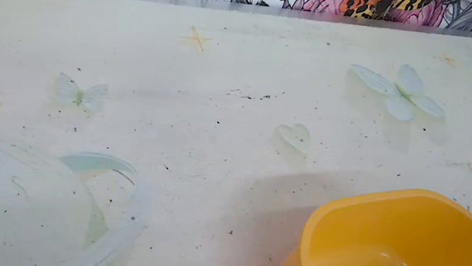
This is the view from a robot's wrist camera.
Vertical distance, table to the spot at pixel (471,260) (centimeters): 4.6
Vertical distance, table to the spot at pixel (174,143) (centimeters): 0.0
